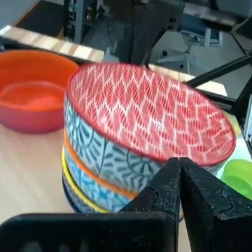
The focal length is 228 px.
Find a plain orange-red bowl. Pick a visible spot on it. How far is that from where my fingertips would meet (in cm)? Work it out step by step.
Where the fingertips would meet: pixel (178, 168), depth ≈ 11.0 cm
Plain orange-red bowl: pixel (30, 87), depth ≈ 30.0 cm
Forward = object depth − fingertip depth = 30.0 − 11.0 = 19.0 cm
Right of the fingertips ≈ -17.9 cm
Down from the fingertips ≈ -7.4 cm
Distance = √(forward² + right² + down²) = √(19.0² + (-17.9)² + (-7.4)²) = 27.1 cm
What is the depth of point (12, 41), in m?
0.630
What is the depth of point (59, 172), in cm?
24.5
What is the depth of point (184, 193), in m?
0.088
